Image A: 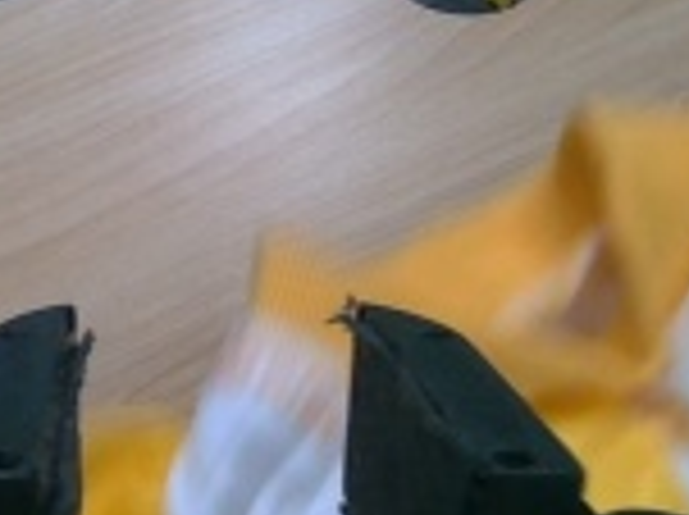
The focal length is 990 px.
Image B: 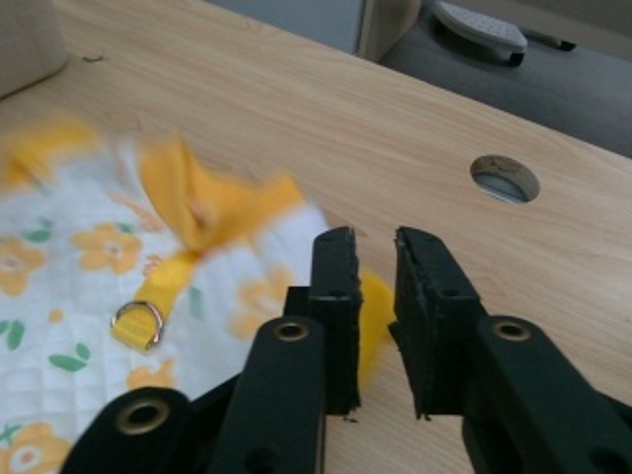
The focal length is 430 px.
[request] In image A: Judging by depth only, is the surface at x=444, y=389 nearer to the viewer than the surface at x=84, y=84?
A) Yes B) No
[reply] A
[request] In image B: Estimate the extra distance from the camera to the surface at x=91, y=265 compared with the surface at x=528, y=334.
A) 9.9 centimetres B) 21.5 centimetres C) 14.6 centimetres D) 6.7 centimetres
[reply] C
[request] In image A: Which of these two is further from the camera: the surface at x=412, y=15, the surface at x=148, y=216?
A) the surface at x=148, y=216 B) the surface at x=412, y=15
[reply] B
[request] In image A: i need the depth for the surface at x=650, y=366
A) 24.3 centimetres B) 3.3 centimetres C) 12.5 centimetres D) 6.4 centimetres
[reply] A
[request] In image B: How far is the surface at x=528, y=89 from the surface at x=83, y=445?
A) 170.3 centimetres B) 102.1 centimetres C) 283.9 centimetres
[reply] A
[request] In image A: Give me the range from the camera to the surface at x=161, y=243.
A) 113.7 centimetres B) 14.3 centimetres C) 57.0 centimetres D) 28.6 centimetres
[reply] D
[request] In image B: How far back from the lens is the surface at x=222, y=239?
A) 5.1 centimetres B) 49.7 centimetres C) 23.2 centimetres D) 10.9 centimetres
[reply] C
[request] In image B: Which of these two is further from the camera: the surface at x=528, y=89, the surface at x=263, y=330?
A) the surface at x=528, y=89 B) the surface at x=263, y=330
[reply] A
